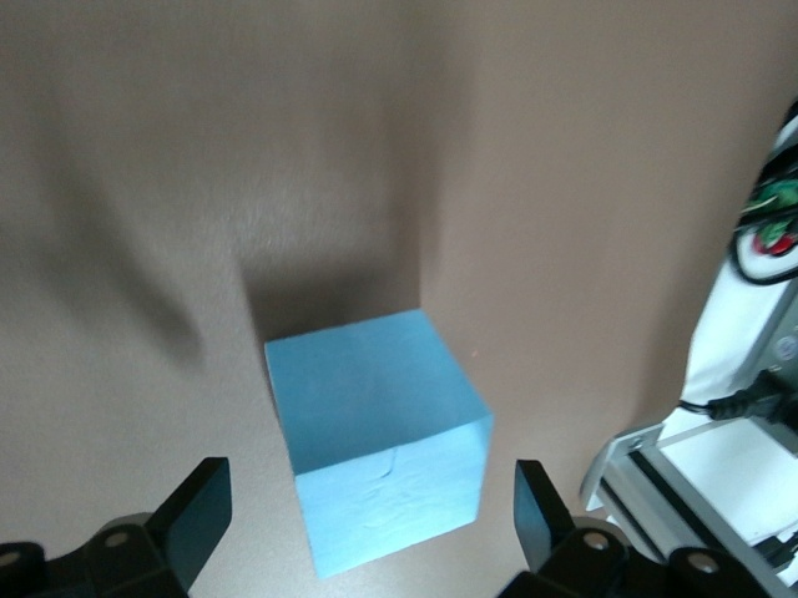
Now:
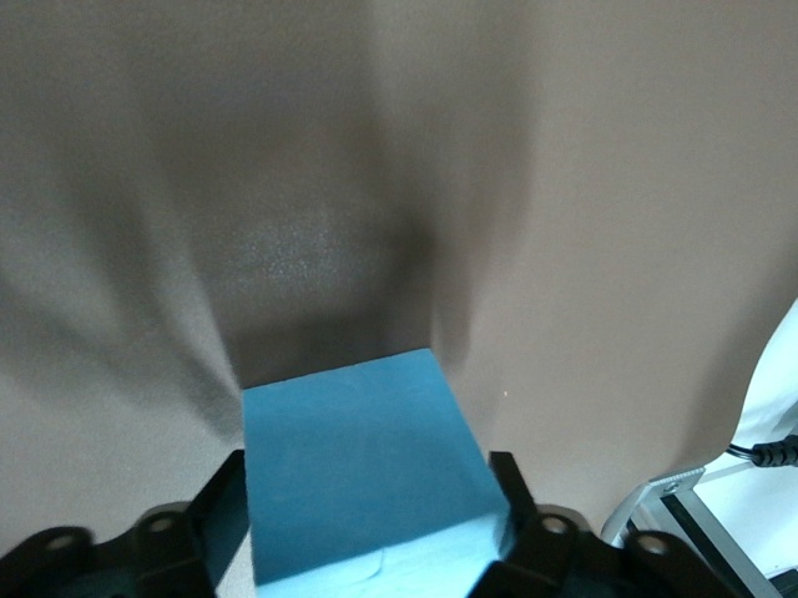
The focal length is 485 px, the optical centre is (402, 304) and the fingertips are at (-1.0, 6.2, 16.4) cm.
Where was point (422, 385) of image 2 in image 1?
[416, 335]
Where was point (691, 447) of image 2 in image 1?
[647, 403]
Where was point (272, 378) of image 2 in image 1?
[290, 332]
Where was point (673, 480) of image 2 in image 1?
[637, 435]
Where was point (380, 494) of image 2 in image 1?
[389, 411]
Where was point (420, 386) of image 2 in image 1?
[415, 336]
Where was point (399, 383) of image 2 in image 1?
[397, 334]
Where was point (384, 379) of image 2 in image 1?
[384, 332]
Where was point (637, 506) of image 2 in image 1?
[608, 463]
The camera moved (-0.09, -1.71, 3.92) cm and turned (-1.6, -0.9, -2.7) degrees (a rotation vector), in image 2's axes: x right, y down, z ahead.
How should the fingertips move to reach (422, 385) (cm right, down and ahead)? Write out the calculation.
In image 1: (416, 335)
Lens distortion: small
Corrected for the turn = (416, 335) rotated by (1.6, 0.9, 2.7) degrees = (422, 322)
Parallax in y = 322 - 385 = -63 px
Pixels from centre = 322 - 304 = 18 px
Depth = (focal length * move down - pixels from centre * move ahead) / parallax = (485 * (-1.71) - 18 * 3.92) / (-63) = (-829.35 - 70.56) / (-63) = -899.91 / (-63) = 14.3 cm
Right of the camera = (x - centre x) * depth / focal length = (422 - 402) * 14.3 / 485 = 0.6 cm
Down from the camera = (y - centre y) * depth / focal length = (385 - 304) * 14.3 / 485 = 2.4 cm
Offset = (right, down, depth) - fingertips = (0.6, 2.4, 14.3) - (-1.0, 6.2, 16.4) = (1.6, -3.8, -2.1) cm
Between the fingers? no
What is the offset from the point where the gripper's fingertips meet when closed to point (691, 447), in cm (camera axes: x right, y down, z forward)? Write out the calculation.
In image 1: (647, 403)
Lens distortion: small
Corrected for the turn = (647, 403) rotated by (1.6, 0.9, 2.7) degrees = (651, 401)
Parallax in y = 401 - 447 = -46 px
Pixels from centre = 401 - 304 = 97 px
Depth = (focal length * move down - pixels from centre * move ahead) / parallax = (485 * (-1.71) - 97 * 3.92) / (-46) = (-829.35 - 380.24) / (-46) = -1209.59 / (-46) = 26.3 cm
Right of the camera: about 15.8 cm
Down from the camera: about 7.9 cm
Offset = (right, down, depth) - fingertips = (15.8, 7.9, 26.3) - (-1.0, 6.2, 16.4) = (16.8, 1.7, 9.9) cm
Between the fingers? no
